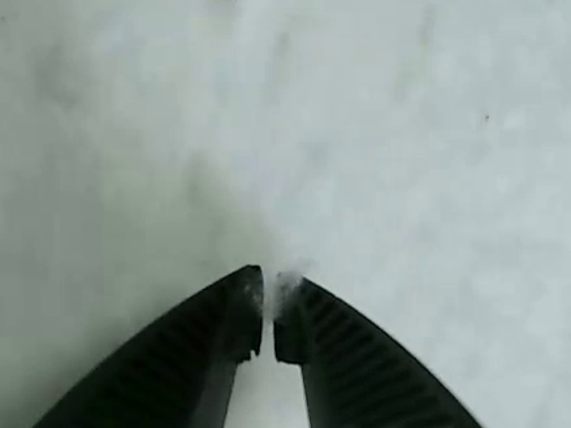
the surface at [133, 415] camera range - 8.8cm
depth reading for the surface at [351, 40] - 14.3cm
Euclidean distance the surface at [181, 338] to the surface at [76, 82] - 6.9cm
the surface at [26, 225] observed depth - 13.4cm
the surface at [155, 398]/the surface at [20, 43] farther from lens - the surface at [20, 43]
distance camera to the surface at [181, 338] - 10.8cm
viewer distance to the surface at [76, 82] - 13.9cm
